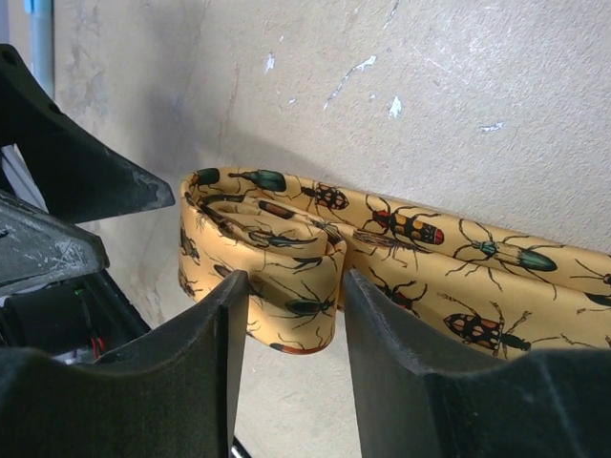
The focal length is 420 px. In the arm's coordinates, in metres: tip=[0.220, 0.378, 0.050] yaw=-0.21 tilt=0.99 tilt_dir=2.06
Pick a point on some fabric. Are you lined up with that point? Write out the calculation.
Fabric: pixel (516, 291)
Where the gripper would land if lowered straight down: (295, 278)
Error right in the picture: about 0.064 m
Error up in the picture: about 0.002 m
Picture right, in the arm's axes = (cos(yaw), sin(yaw)) = (cos(-0.21), sin(-0.21)) = (0.978, -0.208)
Picture up, in the arm's axes = (-sin(yaw), cos(yaw)) = (0.208, 0.978)
Move = error right * picture right + error up * picture up = 0.064 * (0.978, -0.208) + 0.002 * (0.208, 0.978) = (0.063, -0.011) m
Target = tip + move = (0.220, 0.378) + (0.063, -0.011) = (0.283, 0.367) m
Length of the move = sqrt(0.063^2 + (-0.011)^2) = 0.064 m
Lined up (within 0.02 m)? 0.064 >= 0.02, so no
